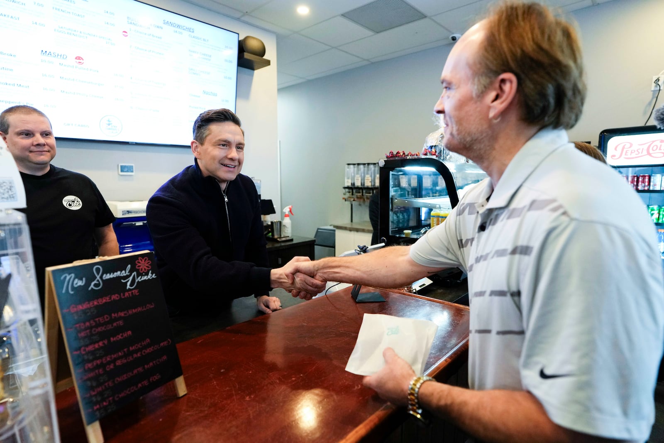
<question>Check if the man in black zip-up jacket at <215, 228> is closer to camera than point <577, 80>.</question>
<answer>no</answer>
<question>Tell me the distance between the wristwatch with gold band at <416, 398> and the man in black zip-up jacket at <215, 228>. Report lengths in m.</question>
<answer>around 1.08 m</answer>
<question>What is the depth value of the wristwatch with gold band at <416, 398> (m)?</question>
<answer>around 0.96 m</answer>
